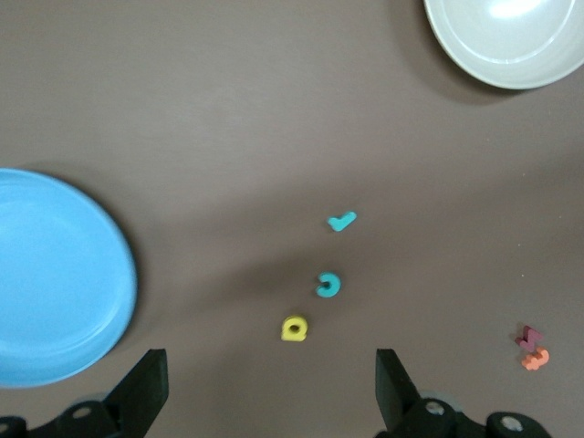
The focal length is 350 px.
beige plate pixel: <510, 42>
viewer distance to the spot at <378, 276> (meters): 0.371
